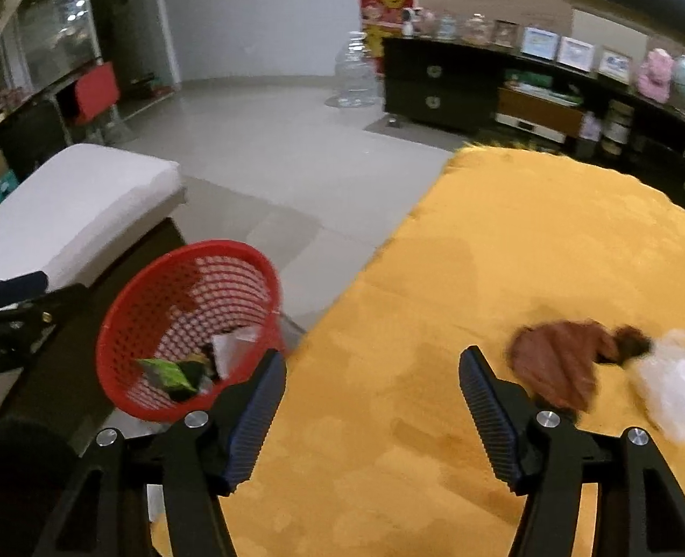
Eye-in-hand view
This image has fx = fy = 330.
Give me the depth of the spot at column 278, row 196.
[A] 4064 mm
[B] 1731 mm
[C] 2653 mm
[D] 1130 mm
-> D
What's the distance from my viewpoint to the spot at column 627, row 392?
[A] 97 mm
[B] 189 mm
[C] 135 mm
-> B
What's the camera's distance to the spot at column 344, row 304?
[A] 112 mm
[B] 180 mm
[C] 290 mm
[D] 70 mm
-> C
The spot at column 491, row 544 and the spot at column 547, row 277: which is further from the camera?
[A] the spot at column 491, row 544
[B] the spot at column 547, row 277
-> B
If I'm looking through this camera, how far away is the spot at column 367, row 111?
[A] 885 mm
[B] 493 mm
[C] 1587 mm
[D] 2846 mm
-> C
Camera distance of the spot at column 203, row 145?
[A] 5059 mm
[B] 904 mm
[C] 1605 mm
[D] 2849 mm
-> C
